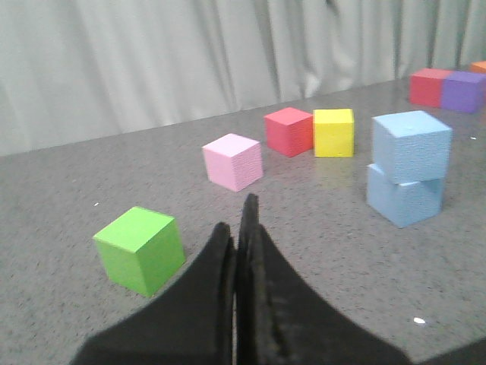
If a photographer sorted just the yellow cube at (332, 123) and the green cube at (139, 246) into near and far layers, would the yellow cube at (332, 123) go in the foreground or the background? the background
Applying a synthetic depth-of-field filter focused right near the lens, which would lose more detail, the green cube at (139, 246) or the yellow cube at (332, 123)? the yellow cube
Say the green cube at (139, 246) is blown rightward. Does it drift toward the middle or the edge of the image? the middle
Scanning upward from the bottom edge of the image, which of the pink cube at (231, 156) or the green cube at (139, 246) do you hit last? the pink cube
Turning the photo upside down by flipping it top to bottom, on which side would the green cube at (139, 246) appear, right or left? left
